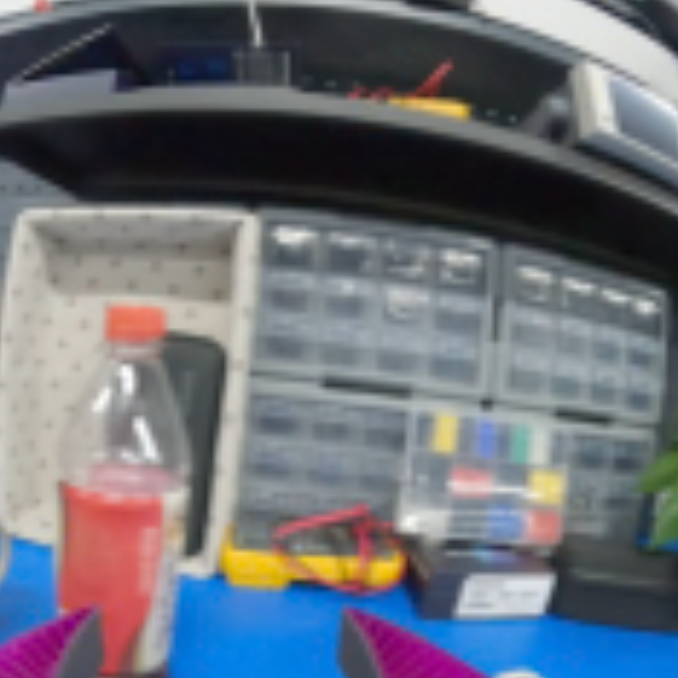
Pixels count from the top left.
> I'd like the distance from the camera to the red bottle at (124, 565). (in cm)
17.8 cm
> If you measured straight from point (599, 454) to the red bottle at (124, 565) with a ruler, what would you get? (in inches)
23.0 in
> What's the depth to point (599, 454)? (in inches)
22.6 in
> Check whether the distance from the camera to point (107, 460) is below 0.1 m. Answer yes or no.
No
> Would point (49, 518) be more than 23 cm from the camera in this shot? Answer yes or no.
Yes
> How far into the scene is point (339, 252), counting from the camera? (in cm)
55.2 cm
